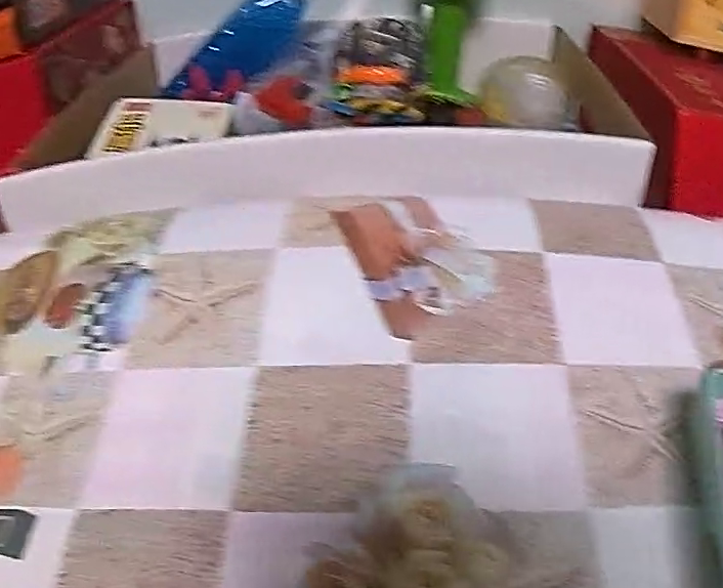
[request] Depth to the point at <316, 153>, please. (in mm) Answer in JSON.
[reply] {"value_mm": 344}
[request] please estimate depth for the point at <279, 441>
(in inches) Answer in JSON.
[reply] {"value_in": 8.7}
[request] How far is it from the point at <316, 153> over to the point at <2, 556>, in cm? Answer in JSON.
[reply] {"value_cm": 25.0}
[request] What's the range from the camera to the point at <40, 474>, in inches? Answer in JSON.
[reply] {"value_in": 8.5}
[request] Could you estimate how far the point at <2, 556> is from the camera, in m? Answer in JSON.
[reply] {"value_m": 0.189}
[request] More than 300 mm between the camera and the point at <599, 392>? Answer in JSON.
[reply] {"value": false}
